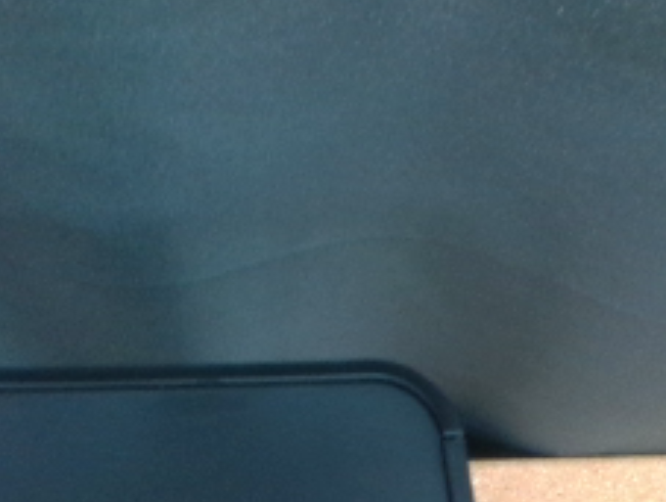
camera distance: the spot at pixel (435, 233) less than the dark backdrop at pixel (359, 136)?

no

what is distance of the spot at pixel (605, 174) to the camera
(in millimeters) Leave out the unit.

299

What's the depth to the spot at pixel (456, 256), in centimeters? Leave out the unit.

37.1

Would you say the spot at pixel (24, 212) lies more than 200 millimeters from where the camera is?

yes

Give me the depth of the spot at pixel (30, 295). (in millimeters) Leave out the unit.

365

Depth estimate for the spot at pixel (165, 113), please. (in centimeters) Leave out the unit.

27.2

